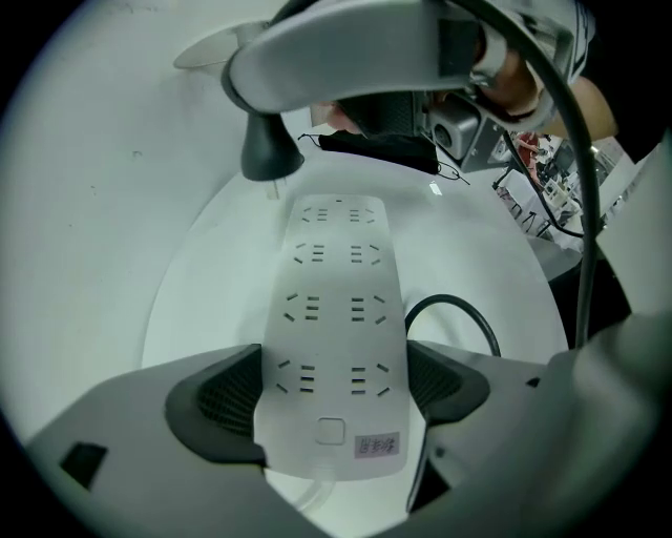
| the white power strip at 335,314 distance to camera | 9.8 centimeters |
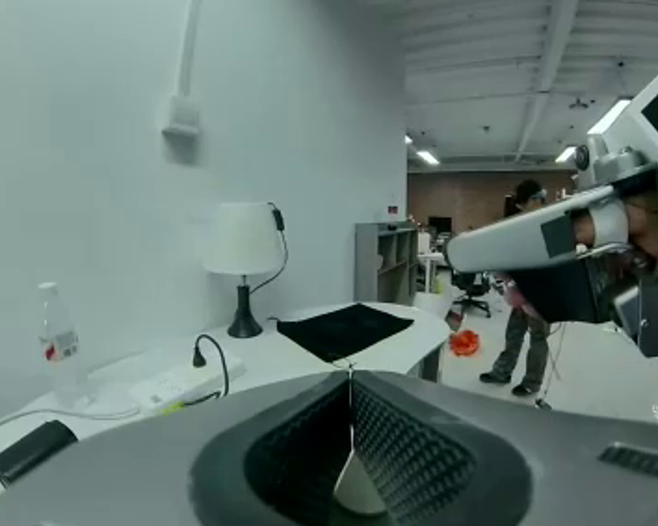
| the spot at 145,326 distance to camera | 61.7 centimeters |
